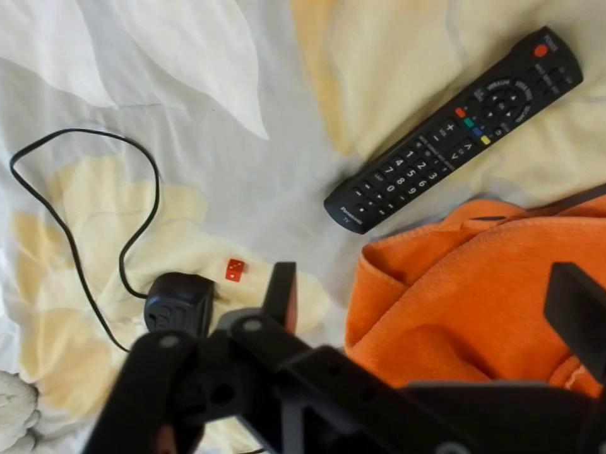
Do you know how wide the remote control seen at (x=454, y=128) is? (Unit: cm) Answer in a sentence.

Width-wise, the remote control seen at (x=454, y=128) comes in at 4.4 cm.

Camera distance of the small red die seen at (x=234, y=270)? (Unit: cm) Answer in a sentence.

The estimated depth of the small red die seen at (x=234, y=270) from the camera is 46.0 cm.

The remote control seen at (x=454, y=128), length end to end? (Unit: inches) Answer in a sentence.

End to end, the remote control seen at (x=454, y=128) spans about 8.3 in.

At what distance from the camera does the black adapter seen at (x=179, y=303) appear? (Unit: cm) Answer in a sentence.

Seen from the camera, the black adapter seen at (x=179, y=303) lies at a depth of 46.9 cm.

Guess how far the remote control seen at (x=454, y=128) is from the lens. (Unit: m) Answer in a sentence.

From the viewpoint of this photo, the remote control seen at (x=454, y=128) is 0.340 m away.

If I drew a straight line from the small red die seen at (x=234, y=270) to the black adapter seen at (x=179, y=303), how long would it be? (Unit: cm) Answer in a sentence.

Going straight from the small red die seen at (x=234, y=270) to the black adapter seen at (x=179, y=303) covers 6.8 cm.

